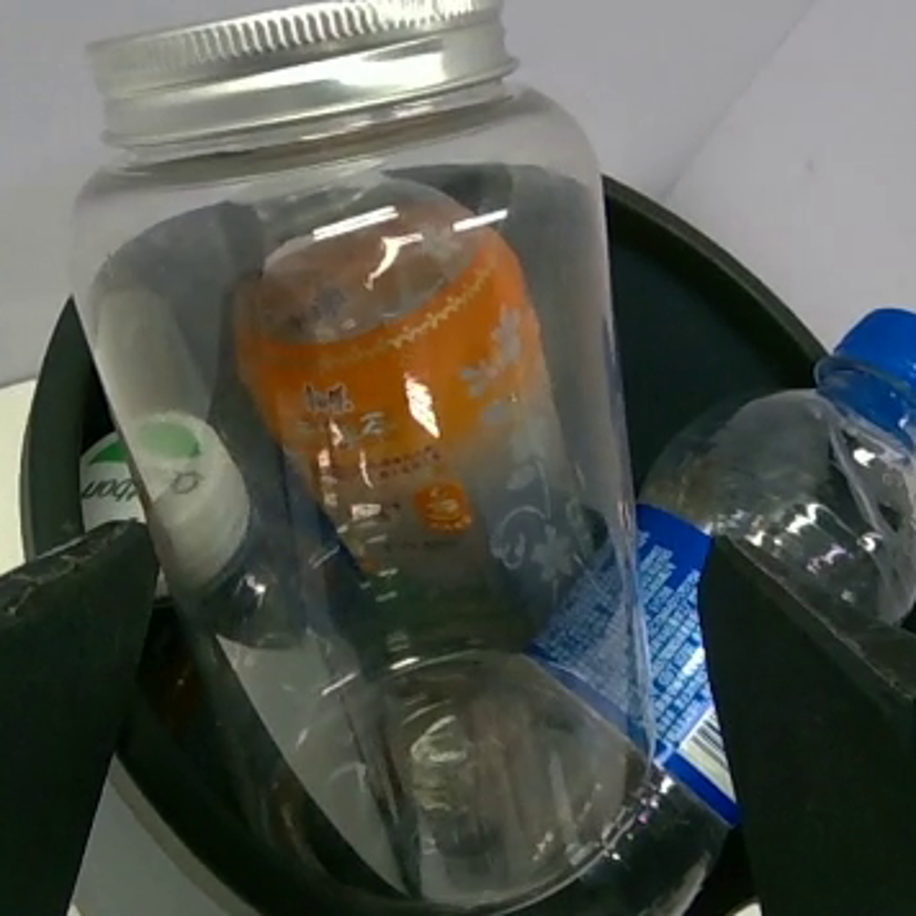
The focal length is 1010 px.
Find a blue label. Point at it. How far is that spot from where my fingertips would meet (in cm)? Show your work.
Where the fingertips would meet: at (421, 555), depth ≈ 14.9 cm
Blue label: at (688, 752), depth ≈ 19.0 cm
Ahead = object depth − fingertip depth = 19.0 − 14.9 = 4.1 cm
Right of the fingertips ≈ 4.8 cm
Down from the fingertips ≈ 4.2 cm
Total distance = √(ahead² + right² + down²) = √(4.1² + 4.8² + 4.2²) = 7.6 cm
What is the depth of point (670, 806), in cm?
18.9
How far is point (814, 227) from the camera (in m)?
0.61
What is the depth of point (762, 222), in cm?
63.3
